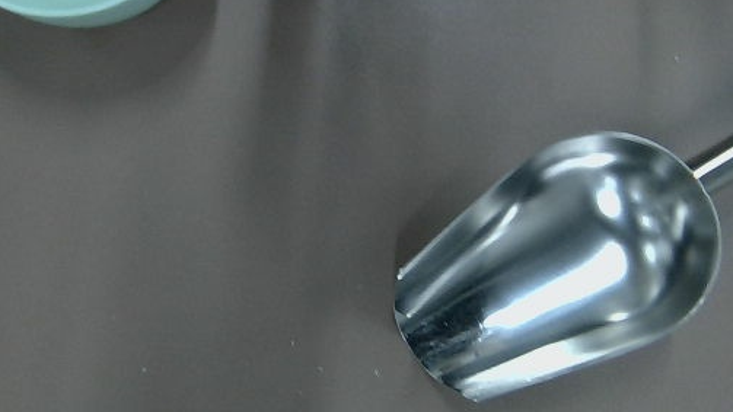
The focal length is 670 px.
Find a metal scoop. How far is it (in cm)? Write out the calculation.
Pixel: (585, 255)
Endpoints: (569, 140), (639, 346)
Size in the image = √((639 - 569)² + (346 - 140)²) = 218 px
Real size ≈ 9.6 cm
Distance from the camera = focal length × real size / size in the image = 670 × 9.6 / 218 = 29.5 cm
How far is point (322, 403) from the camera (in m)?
0.328
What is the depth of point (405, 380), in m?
0.328
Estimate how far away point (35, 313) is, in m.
0.338
